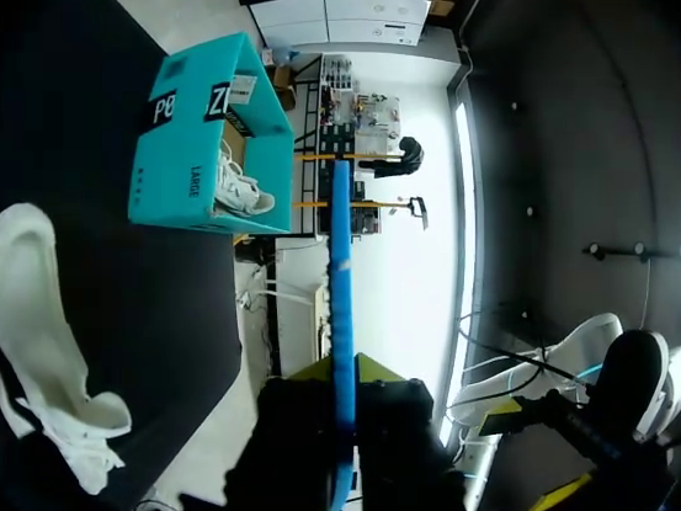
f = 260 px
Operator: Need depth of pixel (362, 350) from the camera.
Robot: 3.20 m.
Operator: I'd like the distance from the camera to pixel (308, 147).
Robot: 2.93 m.
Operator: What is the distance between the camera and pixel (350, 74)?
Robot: 2.83 m.
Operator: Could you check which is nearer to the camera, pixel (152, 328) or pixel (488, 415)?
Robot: Pixel (488, 415).
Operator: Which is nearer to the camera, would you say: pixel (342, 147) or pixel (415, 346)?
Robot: Pixel (342, 147).
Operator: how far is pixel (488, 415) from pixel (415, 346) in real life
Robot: 3.36 m.
